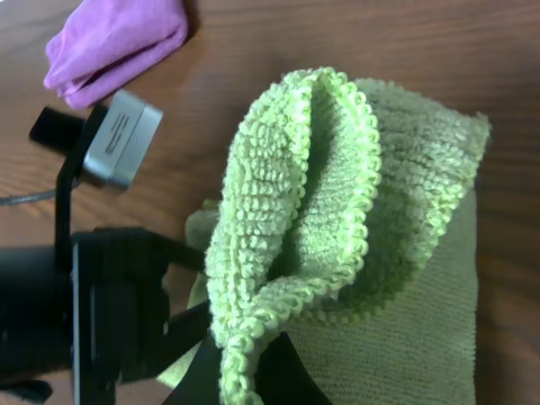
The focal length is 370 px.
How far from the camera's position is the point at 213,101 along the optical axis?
28.4 centimetres

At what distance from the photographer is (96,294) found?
12.4 centimetres

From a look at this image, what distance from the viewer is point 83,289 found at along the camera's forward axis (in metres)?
0.121

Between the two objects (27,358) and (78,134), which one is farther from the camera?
(78,134)

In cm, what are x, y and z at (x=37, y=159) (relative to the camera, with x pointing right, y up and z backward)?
(-26.4, 4.9, -39.2)

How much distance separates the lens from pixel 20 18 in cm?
55.2

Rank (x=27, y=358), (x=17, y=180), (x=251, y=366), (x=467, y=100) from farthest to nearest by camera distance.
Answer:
(x=17, y=180) → (x=467, y=100) → (x=27, y=358) → (x=251, y=366)

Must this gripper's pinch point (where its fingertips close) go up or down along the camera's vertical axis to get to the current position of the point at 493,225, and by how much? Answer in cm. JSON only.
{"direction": "up", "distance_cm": 2.4}

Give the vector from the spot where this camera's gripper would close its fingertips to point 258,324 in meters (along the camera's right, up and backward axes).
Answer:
(0.006, 0.011, 0.024)

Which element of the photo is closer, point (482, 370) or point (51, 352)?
point (51, 352)

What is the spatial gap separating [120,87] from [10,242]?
0.206 m

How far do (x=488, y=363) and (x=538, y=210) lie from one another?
0.228 feet

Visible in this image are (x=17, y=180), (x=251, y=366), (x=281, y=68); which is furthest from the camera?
(x=17, y=180)

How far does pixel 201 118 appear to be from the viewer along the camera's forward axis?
28.4cm

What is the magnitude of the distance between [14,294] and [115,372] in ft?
0.156

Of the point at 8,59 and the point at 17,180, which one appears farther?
the point at 8,59

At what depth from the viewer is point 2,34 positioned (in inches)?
22.49

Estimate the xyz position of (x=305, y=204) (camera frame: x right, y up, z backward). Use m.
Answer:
(0.009, 0.000, -0.098)

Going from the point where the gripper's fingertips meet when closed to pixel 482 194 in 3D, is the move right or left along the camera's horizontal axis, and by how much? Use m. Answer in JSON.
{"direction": "right", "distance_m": 0.108}

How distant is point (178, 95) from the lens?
12.07 inches

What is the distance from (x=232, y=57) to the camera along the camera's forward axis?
0.944 feet

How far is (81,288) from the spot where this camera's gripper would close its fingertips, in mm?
62

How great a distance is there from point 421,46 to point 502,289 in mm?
138

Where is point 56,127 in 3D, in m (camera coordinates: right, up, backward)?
(-0.099, 0.035, -0.160)

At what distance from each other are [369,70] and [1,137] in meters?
0.476

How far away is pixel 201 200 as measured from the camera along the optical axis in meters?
0.259

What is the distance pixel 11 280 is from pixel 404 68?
22.3 cm
